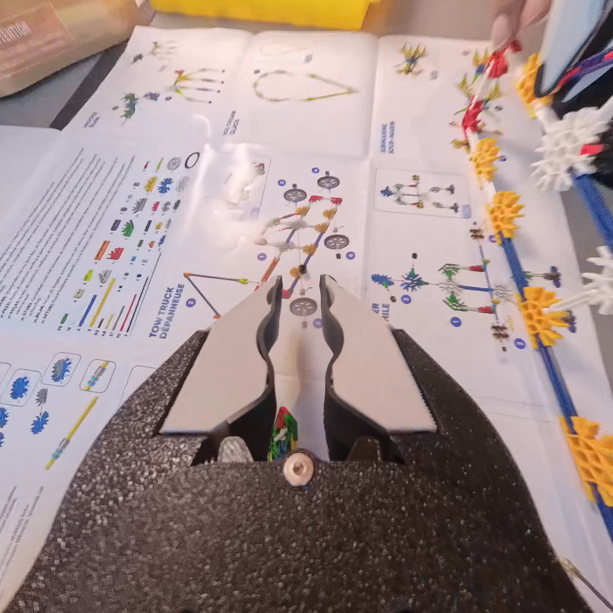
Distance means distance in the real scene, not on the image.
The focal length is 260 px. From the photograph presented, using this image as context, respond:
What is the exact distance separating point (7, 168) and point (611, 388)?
0.481 meters

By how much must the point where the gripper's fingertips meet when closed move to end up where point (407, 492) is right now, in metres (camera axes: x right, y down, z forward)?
(0.019, 0.050, -0.104)

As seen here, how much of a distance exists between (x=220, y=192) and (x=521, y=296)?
0.234 metres

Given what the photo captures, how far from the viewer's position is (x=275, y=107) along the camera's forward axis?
249mm

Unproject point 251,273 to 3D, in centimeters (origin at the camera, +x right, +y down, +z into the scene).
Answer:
(-3.9, -2.4, 18.5)

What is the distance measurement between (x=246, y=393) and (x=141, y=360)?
128 millimetres

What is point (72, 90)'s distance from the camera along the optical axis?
27.2cm

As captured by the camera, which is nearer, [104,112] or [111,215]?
[111,215]

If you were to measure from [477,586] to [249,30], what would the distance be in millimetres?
461

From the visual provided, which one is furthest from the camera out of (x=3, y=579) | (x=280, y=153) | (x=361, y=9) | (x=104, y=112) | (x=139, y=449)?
(x=361, y=9)

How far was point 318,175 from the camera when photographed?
0.217 meters

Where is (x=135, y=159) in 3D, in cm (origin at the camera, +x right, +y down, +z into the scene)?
(-15.4, -13.2, 23.1)

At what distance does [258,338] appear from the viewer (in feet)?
0.301

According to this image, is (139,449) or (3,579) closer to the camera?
(139,449)

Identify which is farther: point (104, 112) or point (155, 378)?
point (104, 112)

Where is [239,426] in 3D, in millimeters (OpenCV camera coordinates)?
(-17, 30, 65)

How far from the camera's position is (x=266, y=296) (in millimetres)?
116

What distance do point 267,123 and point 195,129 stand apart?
0.068m

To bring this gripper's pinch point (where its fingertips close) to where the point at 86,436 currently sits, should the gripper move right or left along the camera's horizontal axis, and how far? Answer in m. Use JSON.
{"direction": "left", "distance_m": 0.127}

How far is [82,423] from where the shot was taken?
0.495ft

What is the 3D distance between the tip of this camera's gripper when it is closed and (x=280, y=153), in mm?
144

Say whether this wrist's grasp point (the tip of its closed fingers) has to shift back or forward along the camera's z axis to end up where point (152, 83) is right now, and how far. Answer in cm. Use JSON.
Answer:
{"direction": "forward", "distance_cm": 11.6}

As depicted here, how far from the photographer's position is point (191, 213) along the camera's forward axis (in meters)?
0.205

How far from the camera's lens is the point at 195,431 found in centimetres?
6.3

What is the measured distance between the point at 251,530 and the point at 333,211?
0.198m

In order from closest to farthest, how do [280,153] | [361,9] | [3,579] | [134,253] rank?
1. [3,579]
2. [134,253]
3. [280,153]
4. [361,9]

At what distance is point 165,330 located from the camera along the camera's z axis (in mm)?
171
